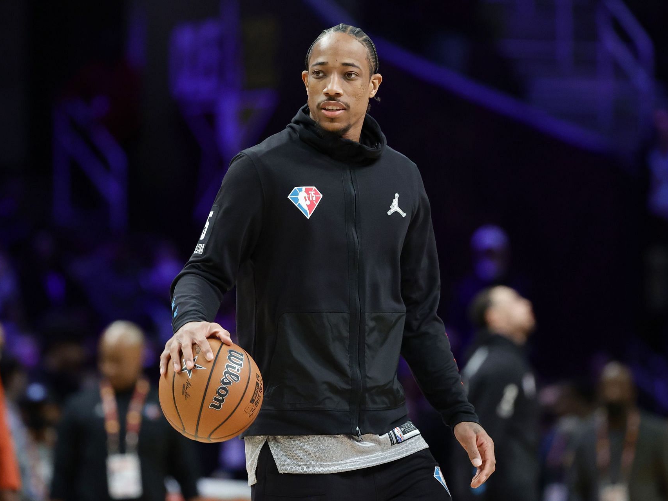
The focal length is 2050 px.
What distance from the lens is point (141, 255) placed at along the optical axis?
27270mm

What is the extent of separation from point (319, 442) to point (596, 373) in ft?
48.2

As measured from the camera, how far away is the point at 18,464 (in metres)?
13.1

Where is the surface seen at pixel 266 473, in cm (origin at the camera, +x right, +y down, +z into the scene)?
(-18, 58, 534)

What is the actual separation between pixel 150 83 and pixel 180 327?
23.5 metres

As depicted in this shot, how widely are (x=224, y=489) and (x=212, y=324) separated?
40.7 ft

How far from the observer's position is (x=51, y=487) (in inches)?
459

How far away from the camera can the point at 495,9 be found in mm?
20685

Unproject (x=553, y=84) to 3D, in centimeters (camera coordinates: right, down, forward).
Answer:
(218, -166, 2043)

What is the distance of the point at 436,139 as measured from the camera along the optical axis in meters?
21.2

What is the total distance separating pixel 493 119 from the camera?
2092 centimetres

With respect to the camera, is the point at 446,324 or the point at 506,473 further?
the point at 446,324

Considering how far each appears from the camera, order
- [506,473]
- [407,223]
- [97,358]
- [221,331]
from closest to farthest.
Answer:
[221,331], [407,223], [506,473], [97,358]

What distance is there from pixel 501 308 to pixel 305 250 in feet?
28.0

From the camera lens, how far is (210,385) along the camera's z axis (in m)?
4.77

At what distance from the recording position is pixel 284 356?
5285 mm

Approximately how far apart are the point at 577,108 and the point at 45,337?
884 cm

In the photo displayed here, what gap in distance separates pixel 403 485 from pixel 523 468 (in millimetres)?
7733

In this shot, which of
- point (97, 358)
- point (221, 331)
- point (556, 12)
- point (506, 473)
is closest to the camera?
point (221, 331)

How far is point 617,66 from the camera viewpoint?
1990 cm

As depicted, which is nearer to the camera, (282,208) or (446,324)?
(282,208)

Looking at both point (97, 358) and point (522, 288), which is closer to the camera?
point (522, 288)

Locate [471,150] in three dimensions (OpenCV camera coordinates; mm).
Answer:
(1415, -1029, 21045)
